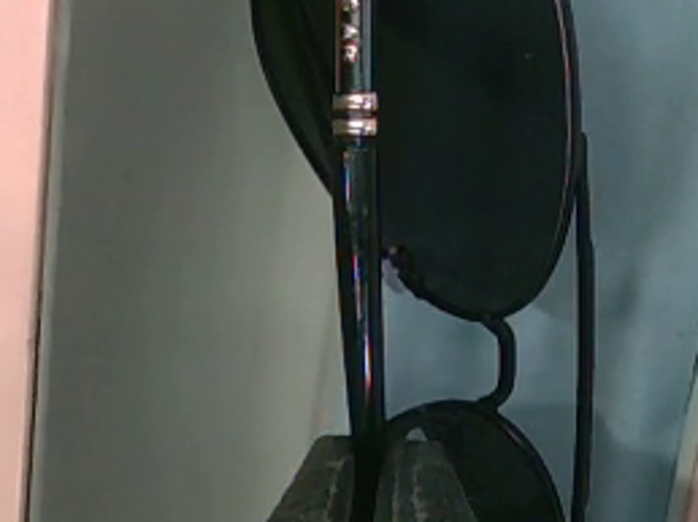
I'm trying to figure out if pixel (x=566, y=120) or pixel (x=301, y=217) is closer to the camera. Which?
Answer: Pixel (x=566, y=120)
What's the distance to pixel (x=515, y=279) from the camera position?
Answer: 13.9 cm
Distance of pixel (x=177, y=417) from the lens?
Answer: 15.4 cm
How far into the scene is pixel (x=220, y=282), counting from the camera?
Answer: 15.5 cm
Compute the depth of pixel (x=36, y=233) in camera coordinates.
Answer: 12.3 cm
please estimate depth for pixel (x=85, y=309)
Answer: 13.1 cm
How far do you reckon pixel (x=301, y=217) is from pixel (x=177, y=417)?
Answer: 3.8 cm
